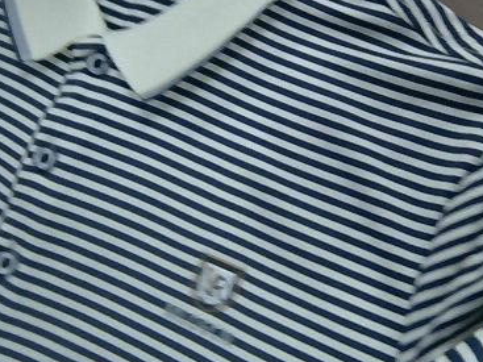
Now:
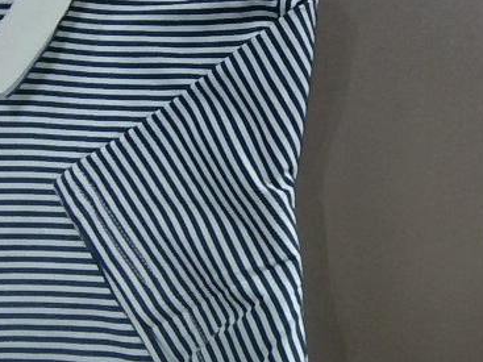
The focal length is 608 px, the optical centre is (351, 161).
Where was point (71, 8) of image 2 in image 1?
[256, 21]
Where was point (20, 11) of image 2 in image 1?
[195, 4]
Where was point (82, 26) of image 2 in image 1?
[260, 47]
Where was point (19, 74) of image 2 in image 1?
[167, 77]
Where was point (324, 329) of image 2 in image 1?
out of view
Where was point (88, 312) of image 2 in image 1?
out of view
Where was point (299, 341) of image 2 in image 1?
out of view
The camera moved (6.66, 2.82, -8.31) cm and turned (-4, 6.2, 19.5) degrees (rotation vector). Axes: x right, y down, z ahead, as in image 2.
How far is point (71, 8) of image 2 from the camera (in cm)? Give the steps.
In image 1: (256, 21)
Lens distortion: small
Without the rotation = (256, 21) rotated by (4, -6.2, -19.5) degrees = (135, 25)
Disparity in x = 135 - 71 = 64 px
Pixels from centre = 135 - 351 = -216 px
Depth = (focal length * move right - pixels from centre * move ahead) / disparity = (608 * 6.66 - (-216) * (-8.31)) / 64 = (4049.28 - 1794.96) / 64 = 2254.32 / 64 = 35.2 cm
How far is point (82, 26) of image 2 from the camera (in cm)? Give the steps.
In image 1: (260, 47)
Lens distortion: small
Without the rotation = (260, 47) rotated by (4, -6.2, -19.5) degrees = (149, 50)
Disparity in x = 149 - 82 = 67 px
Pixels from centre = 149 - 351 = -202 px
Depth = (focal length * move right - pixels from centre * move ahead) / disparity = (608 * 6.66 - (-202) * (-8.31)) / 67 = (4049.28 - 1678.62) / 67 = 2370.66 / 67 = 35.4 cm
